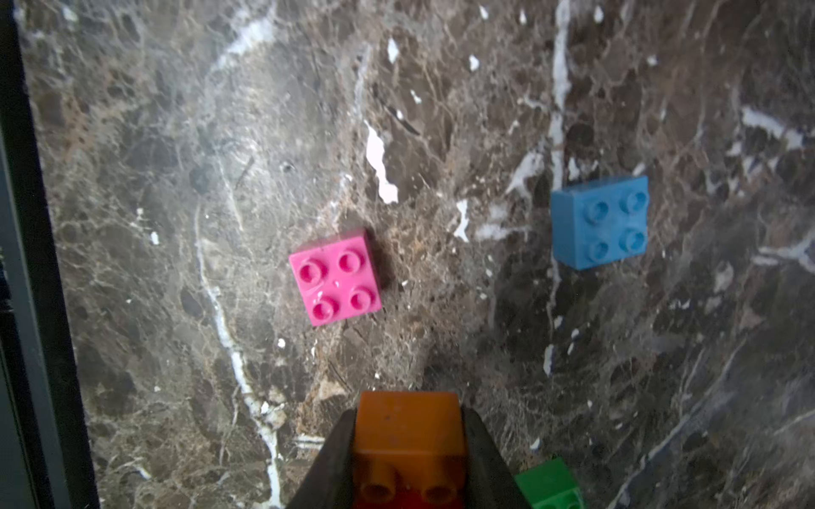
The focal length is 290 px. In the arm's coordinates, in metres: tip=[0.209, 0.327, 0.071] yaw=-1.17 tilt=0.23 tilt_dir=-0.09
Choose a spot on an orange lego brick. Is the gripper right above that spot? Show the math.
Orange lego brick: at (409, 429)
Where the gripper would land: (405, 424)
Error right in the picture ≈ 0.000 m
Error up in the picture ≈ 0.011 m
Picture right, in the arm's axes = (cos(yaw), sin(yaw)) = (cos(-1.17), sin(-1.17)) = (0.390, -0.921)
Picture up, in the arm's axes = (-sin(yaw), cos(yaw)) = (0.921, 0.390)
Move = error right * picture right + error up * picture up = 0.000 * (0.390, -0.921) + 0.011 * (0.921, 0.390) = (0.010, 0.004) m
New position = tip + move = (0.209, 0.327) + (0.010, 0.004) = (0.219, 0.331) m
Distance to move = sqrt(0.010^2 + 0.004^2) = 0.011 m
Lined up (within 0.02 m)? 0.011 < 0.02, so yes
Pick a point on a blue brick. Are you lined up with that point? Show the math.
Blue brick: at (599, 222)
Where the gripper would land: (405, 424)
Error right in the picture ≈ 0.085 m
Error up in the picture ≈ 0.059 m
Picture right, in the arm's axes = (cos(yaw), sin(yaw)) = (cos(-1.17), sin(-1.17)) = (0.390, -0.921)
Picture up, in the arm's axes = (-sin(yaw), cos(yaw)) = (0.921, 0.390)
Move = error right * picture right + error up * picture up = 0.085 * (0.390, -0.921) + 0.059 * (0.921, 0.390) = (0.087, -0.055) m
New position = tip + move = (0.209, 0.327) + (0.087, -0.055) = (0.296, 0.272) m
Distance to move = sqrt(0.087^2 + (-0.055)^2) = 0.103 m
Lined up (within 0.02 m)? 0.103 >= 0.02, so no
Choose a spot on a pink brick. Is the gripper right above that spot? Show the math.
Pink brick: at (335, 277)
Where the gripper would land: (405, 424)
Error right in the picture ≈ -0.026 m
Error up in the picture ≈ 0.036 m
Picture right, in the arm's axes = (cos(yaw), sin(yaw)) = (cos(-1.17), sin(-1.17)) = (0.390, -0.921)
Picture up, in the arm's axes = (-sin(yaw), cos(yaw)) = (0.921, 0.390)
Move = error right * picture right + error up * picture up = -0.026 * (0.390, -0.921) + 0.036 * (0.921, 0.390) = (0.023, 0.038) m
New position = tip + move = (0.209, 0.327) + (0.023, 0.038) = (0.232, 0.365) m
Distance to move = sqrt(0.023^2 + 0.038^2) = 0.044 m
Lined up (within 0.02 m)? 0.044 >= 0.02, so no
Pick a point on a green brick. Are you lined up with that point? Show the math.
Green brick: at (552, 484)
Where the gripper would land: (405, 424)
Error right in the picture ≈ 0.096 m
Error up in the picture ≈ -0.093 m
Picture right, in the arm's axes = (cos(yaw), sin(yaw)) = (cos(-1.17), sin(-1.17)) = (0.390, -0.921)
Picture up, in the arm's axes = (-sin(yaw), cos(yaw)) = (0.921, 0.390)
Move = error right * picture right + error up * picture up = 0.096 * (0.390, -0.921) + (-0.093) * (0.921, 0.390) = (-0.048, -0.125) m
New position = tip + move = (0.209, 0.327) + (-0.048, -0.125) = (0.161, 0.202) m
Distance to move = sqrt((-0.048)^2 + (-0.125)^2) = 0.134 m
Lined up (within 0.02 m)? 0.134 >= 0.02, so no
